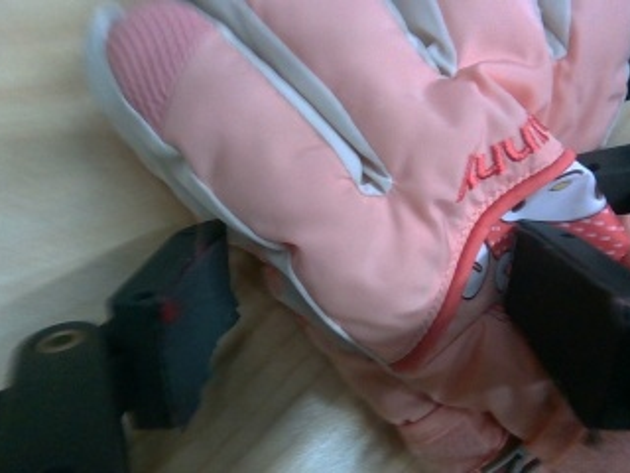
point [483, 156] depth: 0.08 metres
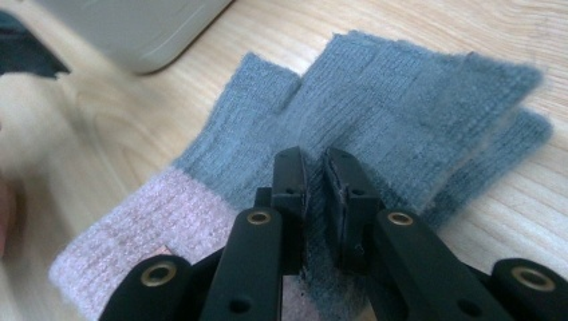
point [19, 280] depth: 0.15 metres
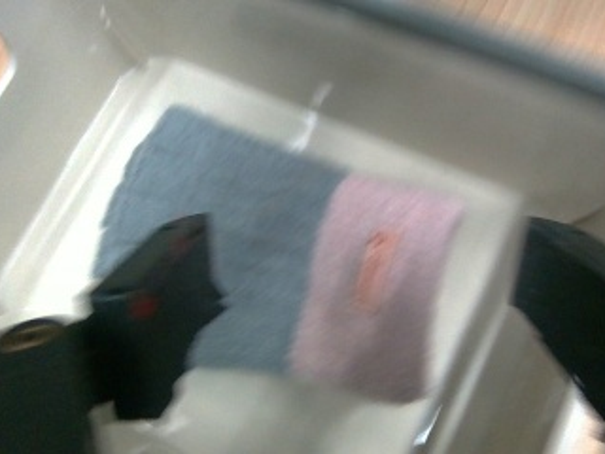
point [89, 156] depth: 0.23 metres
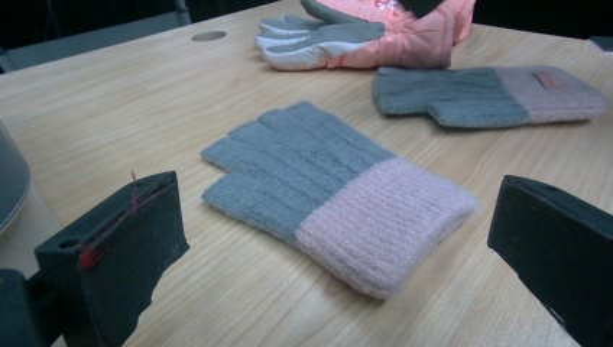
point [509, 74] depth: 0.27 metres
